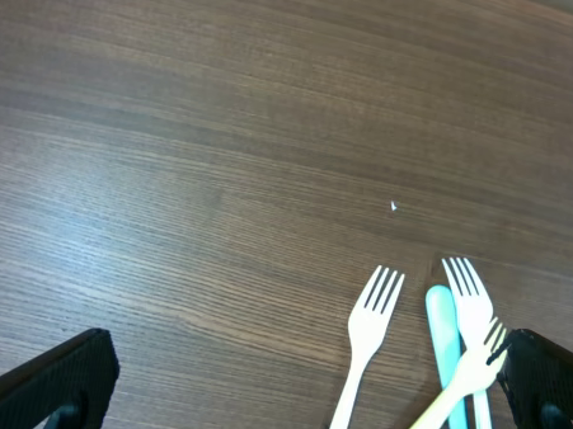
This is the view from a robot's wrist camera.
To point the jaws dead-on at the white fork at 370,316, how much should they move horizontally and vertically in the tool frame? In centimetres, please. Right 4.0 cm / down 12.5 cm
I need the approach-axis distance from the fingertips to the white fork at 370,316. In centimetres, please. 15.3 cm
